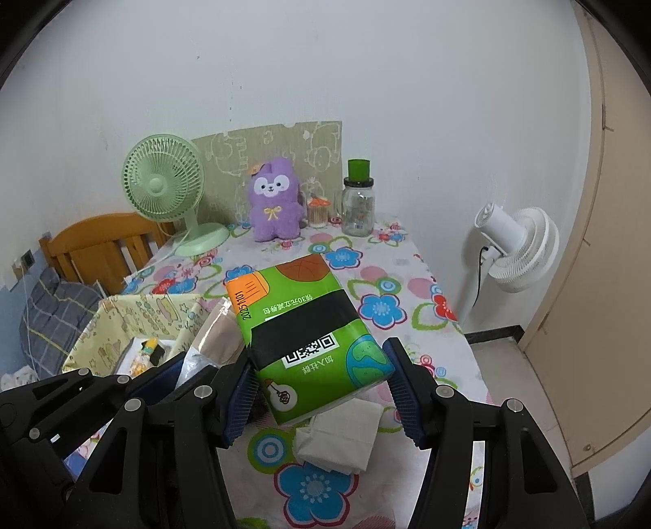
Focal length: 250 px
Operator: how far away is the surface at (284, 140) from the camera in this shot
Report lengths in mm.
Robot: approx. 608mm
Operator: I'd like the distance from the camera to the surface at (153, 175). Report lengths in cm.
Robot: approx. 41.8cm
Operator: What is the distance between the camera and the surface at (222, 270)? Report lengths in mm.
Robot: approx. 526mm
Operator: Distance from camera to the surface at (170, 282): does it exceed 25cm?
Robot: yes
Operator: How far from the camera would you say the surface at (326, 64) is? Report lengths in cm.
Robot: approx. 47.7cm
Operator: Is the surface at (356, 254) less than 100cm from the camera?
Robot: yes
